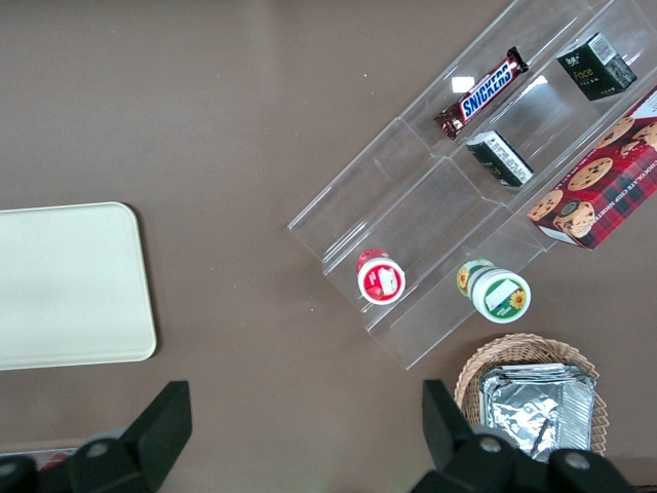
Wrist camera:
What's the depth to the point at (376,239)? Answer: 61.8 cm
Compute the norm of the vector from the point at (180,73) to the point at (477,336). Answer: 59.8 cm
If I'm looking through this camera, how far away is the point at (477,336)? Answer: 64.8 cm
Check whether the distance from the camera to the point at (349,365) exceeds 100 cm. (yes/no) Answer: no
How far is the point at (534,111) from the point at (349,365)? Answer: 46.6 cm
Depth reading at the point at (348,161)? Answer: 60.1 cm
Estimate the distance between the camera and the point at (534,111). Answer: 57.4 cm
